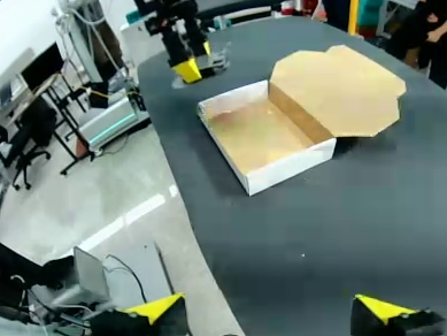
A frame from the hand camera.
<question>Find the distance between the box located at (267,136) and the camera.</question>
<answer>15.5 inches</answer>
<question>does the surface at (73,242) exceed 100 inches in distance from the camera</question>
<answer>no</answer>
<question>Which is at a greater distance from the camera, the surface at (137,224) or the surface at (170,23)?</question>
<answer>the surface at (137,224)</answer>
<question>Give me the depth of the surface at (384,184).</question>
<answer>11.5 inches</answer>
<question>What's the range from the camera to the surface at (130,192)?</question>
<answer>57.0 inches</answer>
